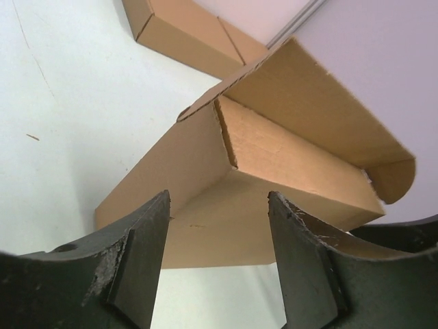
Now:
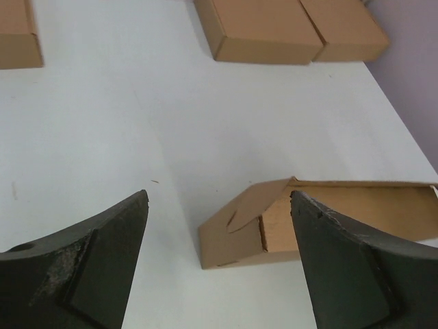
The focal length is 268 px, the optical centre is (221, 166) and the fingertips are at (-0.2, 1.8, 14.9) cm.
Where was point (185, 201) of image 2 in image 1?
[77, 171]
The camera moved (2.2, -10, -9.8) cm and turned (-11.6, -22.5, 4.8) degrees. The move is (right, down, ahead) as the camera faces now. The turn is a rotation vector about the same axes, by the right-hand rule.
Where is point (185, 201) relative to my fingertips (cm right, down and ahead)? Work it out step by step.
In image 1: (77, 171)
Lens distortion: small
Without the rotation = (77, 171) rotated by (11.6, 22.5, -4.8) degrees = (192, 125)
Parallax in y = 125 − 201 = -76 px
Pixels from centre = 125 − 166 = -41 px
Depth = (focal length × move down − pixels from centre × move ahead) / parallax = (268 × (-10) − (-41) × (-9.8)) / (-76) = (-2680 − 401.8) / (-76) = -3081.8 / (-76) = 40.6 cm
Right of the camera = (x − centre x) × depth / focal length = (185 − 221) × 40.6 / 268 = -5.5 cm
Down from the camera = (y − centre y) × depth / focal length = (201 − 166) × 40.6 / 268 = 5.3 cm
Offset = (right, down, depth) − fingertips = (-5.5, 5.3, 40.6) − (-0.2, 1.8, 14.9) = (-5.3, 3.5, 25.7) cm
Between the fingers? no
